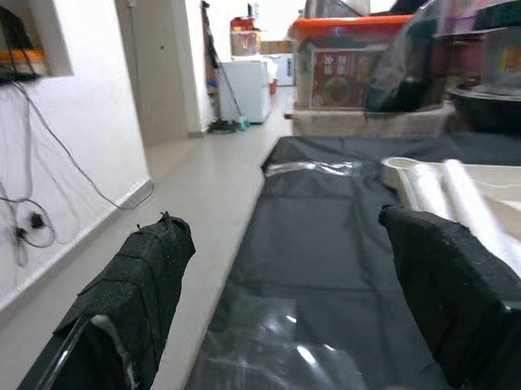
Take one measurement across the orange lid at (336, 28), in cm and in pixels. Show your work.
True size ≈ 32.8 cm
Endpoints: (290, 30), (401, 26)
Apparent size = √((401 - 290)² + (30 - 26)²) = 111 px
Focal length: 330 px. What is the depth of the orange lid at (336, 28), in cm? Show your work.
Depth = focal length · true size / apparent size = 330 · 32.8 / 111 = 97.5 cm
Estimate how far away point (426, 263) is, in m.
0.080
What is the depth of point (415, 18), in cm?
95.9
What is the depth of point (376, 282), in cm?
32.6
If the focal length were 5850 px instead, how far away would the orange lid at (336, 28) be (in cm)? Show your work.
Depth = focal length · true size / apparent size = 5850 · 32.8 / 111 = 1728.6 cm
